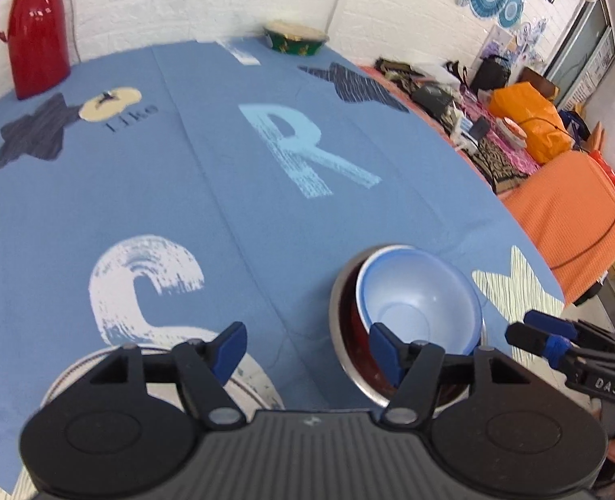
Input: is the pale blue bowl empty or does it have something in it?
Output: The pale blue bowl looks empty.
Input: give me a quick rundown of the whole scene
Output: A black gripper is over a table covered in a blue cloth with pale letters and dark star shapes. A pale blue bowl sits tilted in a stack of dishes near the gripper, with a white plate at the lower left. A red object stands at the far left, and there's clutter and an orange chair off to the right.
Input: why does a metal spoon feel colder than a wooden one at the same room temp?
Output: Metal conducts heat away from your hand faster than wood does.
Input: Please identify which of the translucent blue plastic bowl @ [420, 300] and the white plate @ [249, 380] is nearest the camera.
Output: the white plate
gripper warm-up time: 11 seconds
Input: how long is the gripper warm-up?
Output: 11 seconds
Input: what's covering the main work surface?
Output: A blue patterned cloth
